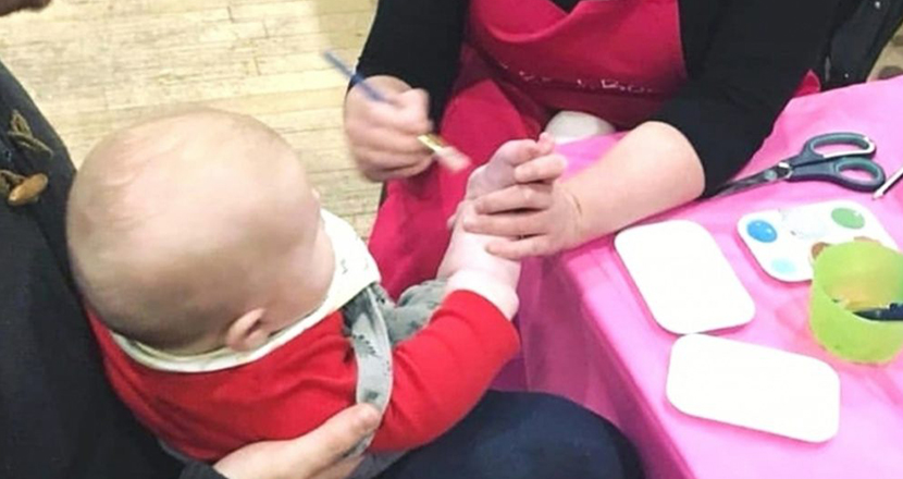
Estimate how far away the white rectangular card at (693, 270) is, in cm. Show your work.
Opposite edges: (653, 223), (714, 330)
True size parallel to the image plane ≈ 8.9 cm
Apparent size = √((714 − 653)² + (330 − 223)²) = 123 px
Focal length ≈ 1360 px
Distance from the camera = focal length × true size ÷ apparent size = 1360 × 8.9 ÷ 123 = 98.4 cm
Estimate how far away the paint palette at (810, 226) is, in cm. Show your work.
Opposite edges: (749, 250), (887, 231)
True size parallel to the image plane ≈ 10.3 cm
Apparent size = √((887 − 749)² + (250 − 231)²) = 139 px
Distance from the camera = focal length × true size ÷ apparent size = 1360 × 10.3 ÷ 139 = 100.8 cm
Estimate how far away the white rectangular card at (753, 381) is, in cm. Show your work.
Opposite edges: (667, 368), (840, 406)
True size parallel to the image plane ≈ 11.8 cm
Apparent size = √((840 − 667)² + (406 − 368)²) = 177 px
Distance from the camera = focal length × true size ÷ apparent size = 1360 × 11.8 ÷ 177 = 90.7 cm
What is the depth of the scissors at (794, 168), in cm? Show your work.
Opposite edges: (725, 184), (886, 180)
True size parallel to the image plane ≈ 12.6 cm
Apparent size = √((886 − 725)² + (184 − 180)²) = 161 px
Distance from the camera = focal length × true size ÷ apparent size = 1360 × 12.6 ÷ 161 = 106.4 cm
